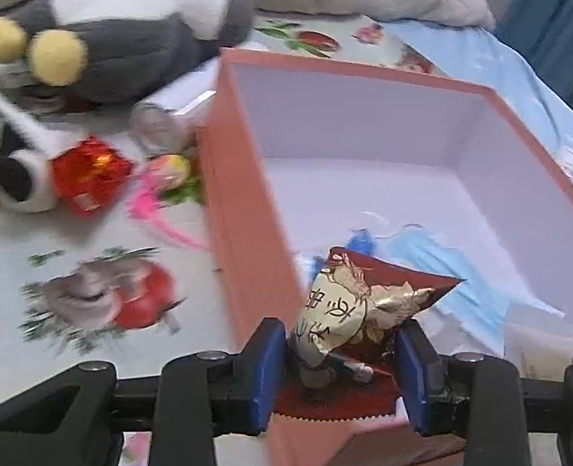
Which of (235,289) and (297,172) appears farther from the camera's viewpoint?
(297,172)

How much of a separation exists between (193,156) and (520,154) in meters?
0.331

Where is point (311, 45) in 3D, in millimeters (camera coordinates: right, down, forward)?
(34, -275, 757)

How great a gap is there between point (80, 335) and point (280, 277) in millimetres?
158

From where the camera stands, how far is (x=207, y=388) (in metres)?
0.094

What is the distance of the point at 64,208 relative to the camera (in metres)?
0.430

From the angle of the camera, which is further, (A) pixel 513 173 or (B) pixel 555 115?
(B) pixel 555 115

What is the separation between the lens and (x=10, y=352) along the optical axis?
0.329 metres

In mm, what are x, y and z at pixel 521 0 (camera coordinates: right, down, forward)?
(1128, -1135, 2264)

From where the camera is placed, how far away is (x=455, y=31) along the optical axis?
99.5cm

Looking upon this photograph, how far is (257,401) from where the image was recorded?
100mm

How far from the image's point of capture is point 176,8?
0.533 meters

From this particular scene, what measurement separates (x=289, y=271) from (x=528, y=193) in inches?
12.92

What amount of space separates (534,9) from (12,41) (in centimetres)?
250.8

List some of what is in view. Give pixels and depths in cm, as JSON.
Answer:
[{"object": "crinkled red-and-gold snack packet", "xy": [356, 308], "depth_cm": 14.8}]

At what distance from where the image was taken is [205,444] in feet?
0.244

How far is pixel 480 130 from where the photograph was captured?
1.865 ft

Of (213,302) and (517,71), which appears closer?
(213,302)
